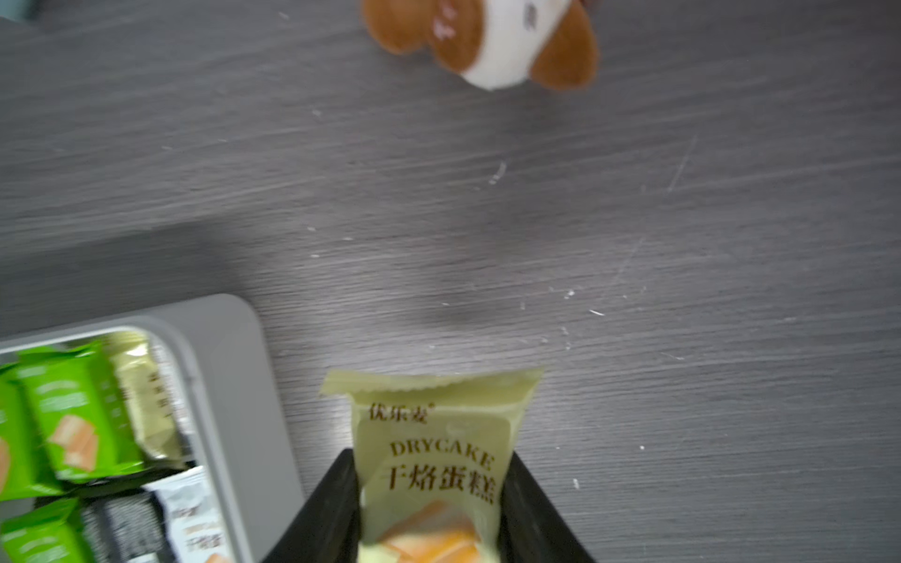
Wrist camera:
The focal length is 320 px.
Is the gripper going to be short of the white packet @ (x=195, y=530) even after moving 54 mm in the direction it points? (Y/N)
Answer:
N
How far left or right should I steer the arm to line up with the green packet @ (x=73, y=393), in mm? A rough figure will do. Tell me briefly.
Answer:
Estimate: 193 mm left.
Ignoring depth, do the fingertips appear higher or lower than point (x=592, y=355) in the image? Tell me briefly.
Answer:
In the image, the fingertips appear lower than point (x=592, y=355).
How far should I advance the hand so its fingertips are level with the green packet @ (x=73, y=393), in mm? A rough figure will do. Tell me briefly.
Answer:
60 mm from the fingertips.
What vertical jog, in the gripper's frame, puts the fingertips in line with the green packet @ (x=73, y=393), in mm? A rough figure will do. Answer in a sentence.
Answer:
The up/down move of the end effector in its own frame that lines it up with the green packet @ (x=73, y=393) is 35 mm down.
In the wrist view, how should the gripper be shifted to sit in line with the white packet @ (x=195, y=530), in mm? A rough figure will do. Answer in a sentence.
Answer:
Jog 136 mm left and 106 mm down.
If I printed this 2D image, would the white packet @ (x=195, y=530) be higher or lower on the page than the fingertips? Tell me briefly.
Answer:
In the 2D image, the white packet @ (x=195, y=530) appears lower than the fingertips.
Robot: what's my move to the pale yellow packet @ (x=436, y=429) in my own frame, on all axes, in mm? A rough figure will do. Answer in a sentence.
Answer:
Head 1 mm left, 27 mm up and 12 mm back.
